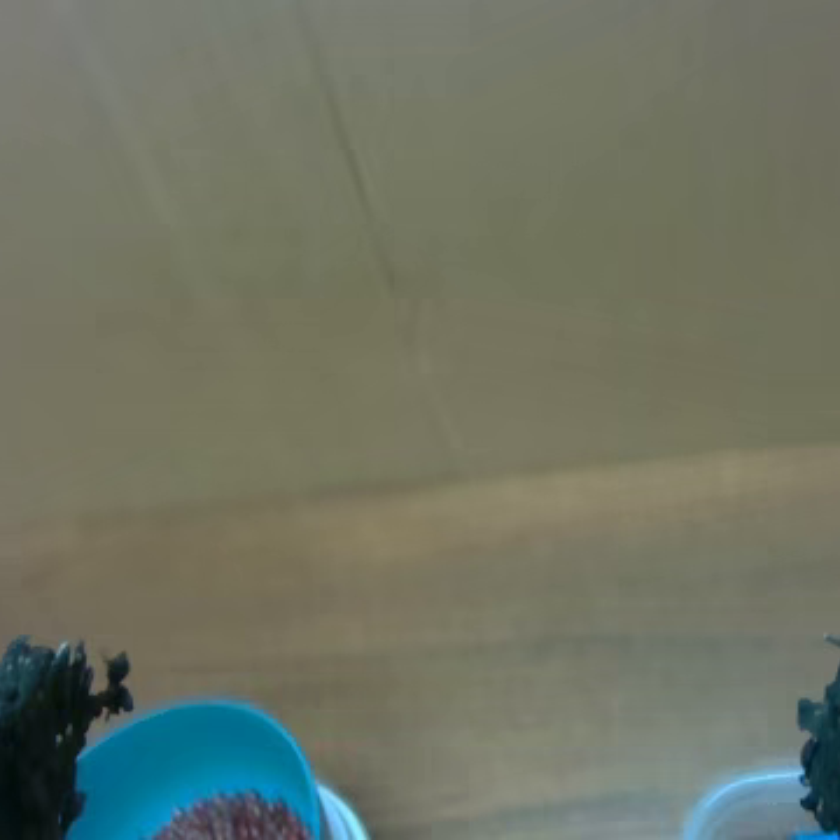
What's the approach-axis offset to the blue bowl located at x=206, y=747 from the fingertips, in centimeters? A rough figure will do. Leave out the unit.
21
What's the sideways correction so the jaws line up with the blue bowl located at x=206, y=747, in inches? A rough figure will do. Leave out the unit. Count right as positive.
-5
